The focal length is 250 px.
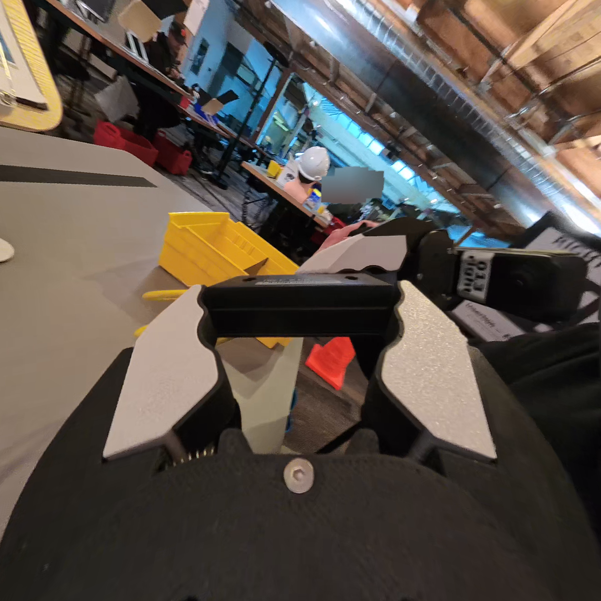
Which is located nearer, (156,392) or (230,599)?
(230,599)

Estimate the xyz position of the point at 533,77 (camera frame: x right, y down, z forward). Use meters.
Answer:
(2.823, -2.709, 3.058)

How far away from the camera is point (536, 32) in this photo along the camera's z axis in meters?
2.477

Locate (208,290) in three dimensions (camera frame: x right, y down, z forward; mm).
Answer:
(-42, -4, 115)

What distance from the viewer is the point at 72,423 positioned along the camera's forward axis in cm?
6.2

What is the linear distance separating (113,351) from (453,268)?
37.6 cm

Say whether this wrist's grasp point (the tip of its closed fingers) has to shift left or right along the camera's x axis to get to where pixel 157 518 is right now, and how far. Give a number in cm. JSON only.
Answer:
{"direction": "left", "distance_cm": 2.5}

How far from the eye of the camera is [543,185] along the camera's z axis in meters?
3.337

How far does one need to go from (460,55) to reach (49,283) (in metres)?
4.887

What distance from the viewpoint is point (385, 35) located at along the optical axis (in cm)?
294.4

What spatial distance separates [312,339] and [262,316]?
78.54 inches

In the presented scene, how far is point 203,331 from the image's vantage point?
0.310 ft

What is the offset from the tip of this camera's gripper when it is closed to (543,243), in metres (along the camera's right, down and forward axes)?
(0.525, -0.114, 0.403)

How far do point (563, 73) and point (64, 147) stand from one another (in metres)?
4.712

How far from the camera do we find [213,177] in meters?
3.908

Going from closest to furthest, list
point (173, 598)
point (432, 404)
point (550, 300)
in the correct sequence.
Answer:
point (173, 598), point (432, 404), point (550, 300)

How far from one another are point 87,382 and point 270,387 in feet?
0.763

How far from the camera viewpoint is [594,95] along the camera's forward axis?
2804mm

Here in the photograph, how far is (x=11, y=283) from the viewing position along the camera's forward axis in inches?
11.40

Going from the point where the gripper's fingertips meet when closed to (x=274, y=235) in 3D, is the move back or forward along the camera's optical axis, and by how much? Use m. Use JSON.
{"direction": "forward", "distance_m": 2.568}

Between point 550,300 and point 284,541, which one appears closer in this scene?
point 284,541

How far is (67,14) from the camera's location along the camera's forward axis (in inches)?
58.97

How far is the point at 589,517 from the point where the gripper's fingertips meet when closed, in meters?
0.286

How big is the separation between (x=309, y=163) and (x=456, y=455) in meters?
1.899

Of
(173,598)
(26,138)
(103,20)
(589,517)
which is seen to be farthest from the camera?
(103,20)

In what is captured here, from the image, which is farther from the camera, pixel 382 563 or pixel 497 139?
pixel 497 139

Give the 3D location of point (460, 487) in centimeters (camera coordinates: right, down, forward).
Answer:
(3.2, 3.8, 5.1)
